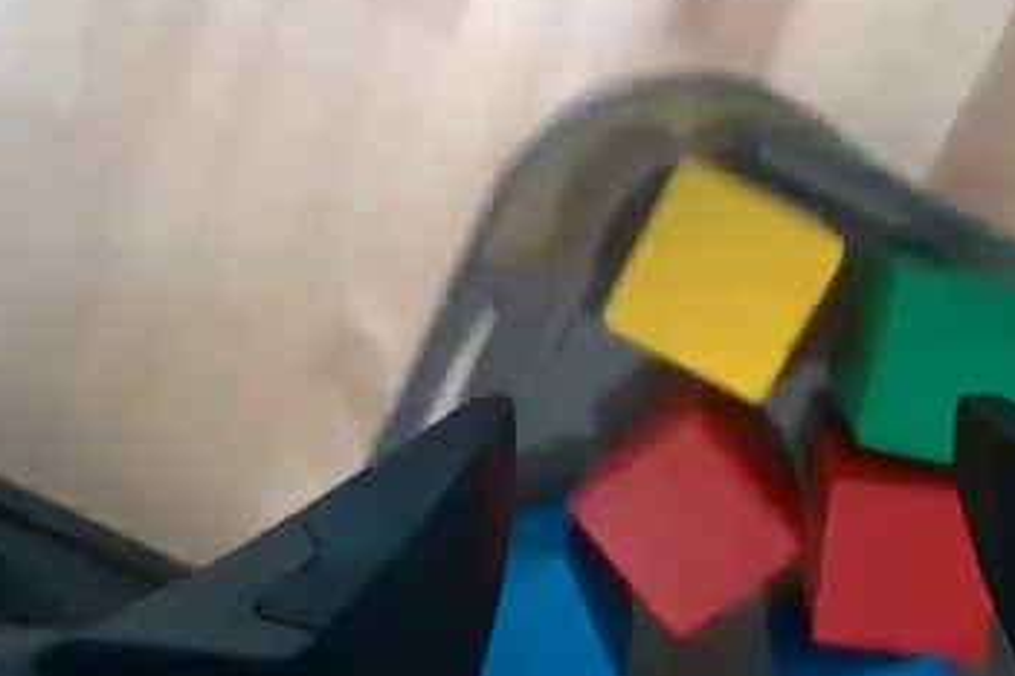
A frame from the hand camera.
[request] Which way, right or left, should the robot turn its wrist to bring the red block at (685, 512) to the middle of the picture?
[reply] right
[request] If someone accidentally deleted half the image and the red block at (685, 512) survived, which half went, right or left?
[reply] left
